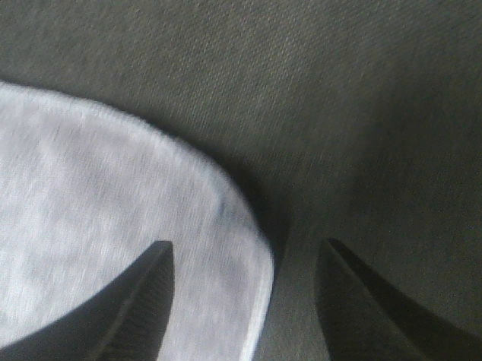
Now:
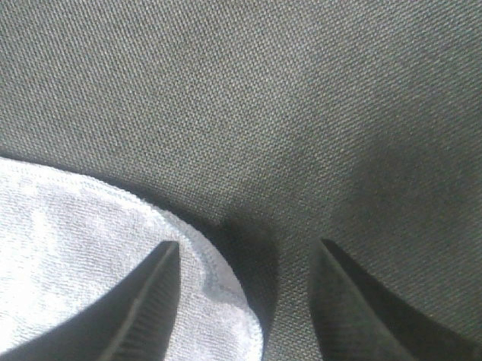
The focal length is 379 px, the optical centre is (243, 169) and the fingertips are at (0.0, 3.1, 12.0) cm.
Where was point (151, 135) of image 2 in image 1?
[159, 59]
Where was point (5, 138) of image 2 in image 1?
[6, 63]
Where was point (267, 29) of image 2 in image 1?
out of view
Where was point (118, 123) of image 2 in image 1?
[124, 45]
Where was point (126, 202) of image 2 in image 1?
[134, 131]
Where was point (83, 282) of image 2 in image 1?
[92, 213]
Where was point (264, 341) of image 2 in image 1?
[275, 269]
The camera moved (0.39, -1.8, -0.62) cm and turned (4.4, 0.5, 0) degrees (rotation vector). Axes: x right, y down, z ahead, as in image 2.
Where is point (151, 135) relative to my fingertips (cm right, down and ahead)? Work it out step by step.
Match in image 1: (159, 59)
Lens distortion: small
Without the rotation = (159, 59) rotated by (-4.4, -0.5, 0) degrees = (157, 90)
Shift in y = 90 - 135 = -45 px
Pixels from centre = 90 - 169 = -79 px
Depth = (focal length * move down - pixels from centre * move ahead) / shift = (379 * (-1.8) - (-79) * (-0.62)) / (-45) = (-682.2 - 48.98) / (-45) = -731.18 / (-45) = 16.2 cm
Right of the camera = (x - centre x) * depth / focal length = (151 - 243) * 16.2 / 379 = -3.9 cm
Down from the camera = (y - centre y) * depth / focal length = (135 - 169) * 16.2 / 379 = -1.5 cm
Offset = (right, down, depth) - fingertips = (-3.9, -1.5, 16.2) - (0.0, 3.1, 12.0) = (-3.9, -4.6, 4.2) cm
Would the fingertips close on that exact spot? no
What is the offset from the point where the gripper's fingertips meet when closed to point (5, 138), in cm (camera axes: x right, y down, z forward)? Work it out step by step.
Match in image 1: (6, 63)
Lens distortion: small
Without the rotation = (6, 63) rotated by (-4.4, -0.5, 0) degrees = (6, 93)
Shift in y = 93 - 138 = -45 px
Pixels from centre = 93 - 169 = -76 px
Depth = (focal length * move down - pixels from centre * move ahead) / shift = (379 * (-1.8) - (-76) * (-0.62)) / (-45) = (-682.2 - 47.12) / (-45) = -729.32 / (-45) = 16.2 cm
Right of the camera ≈ -10.0 cm
Down from the camera ≈ -1.3 cm
Offset = (right, down, depth) - fingertips = (-10.0, -1.3, 16.2) - (0.0, 3.1, 12.0) = (-10.0, -4.4, 4.2) cm
Would the fingertips close on that exact spot? no
